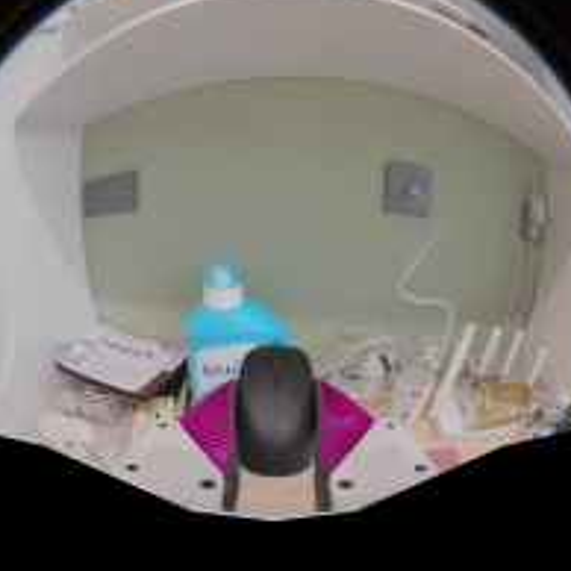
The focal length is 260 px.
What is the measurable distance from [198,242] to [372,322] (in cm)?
36.6

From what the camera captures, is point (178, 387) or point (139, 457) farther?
point (178, 387)

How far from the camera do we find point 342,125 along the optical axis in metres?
0.367

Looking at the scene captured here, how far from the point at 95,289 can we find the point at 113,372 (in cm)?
25.7

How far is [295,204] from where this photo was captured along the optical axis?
42.3 cm

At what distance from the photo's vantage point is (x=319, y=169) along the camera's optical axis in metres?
0.399

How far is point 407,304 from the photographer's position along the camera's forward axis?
0.464 metres

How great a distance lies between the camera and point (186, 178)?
1.375 feet

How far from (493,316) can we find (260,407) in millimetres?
609

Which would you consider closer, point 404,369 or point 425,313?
point 404,369

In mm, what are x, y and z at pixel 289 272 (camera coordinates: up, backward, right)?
(24, -463, 8)

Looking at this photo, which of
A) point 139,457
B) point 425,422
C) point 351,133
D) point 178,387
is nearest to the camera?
point 139,457

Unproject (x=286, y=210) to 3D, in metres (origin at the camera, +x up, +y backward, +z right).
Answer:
(0.128, -0.427, 0.003)

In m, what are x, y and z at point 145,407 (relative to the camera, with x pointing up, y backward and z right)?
(-0.222, -0.377, -0.251)

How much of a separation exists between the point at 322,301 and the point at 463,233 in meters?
0.316

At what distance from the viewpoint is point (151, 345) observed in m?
0.516

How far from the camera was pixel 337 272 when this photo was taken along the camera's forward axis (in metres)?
0.456

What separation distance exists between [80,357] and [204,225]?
0.388 m

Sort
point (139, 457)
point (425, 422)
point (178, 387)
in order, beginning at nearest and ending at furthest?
1. point (139, 457)
2. point (425, 422)
3. point (178, 387)

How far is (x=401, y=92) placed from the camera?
12.88 inches

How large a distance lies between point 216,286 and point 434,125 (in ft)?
1.571

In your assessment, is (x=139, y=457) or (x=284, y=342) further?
(x=284, y=342)

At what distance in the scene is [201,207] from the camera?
1.433 ft
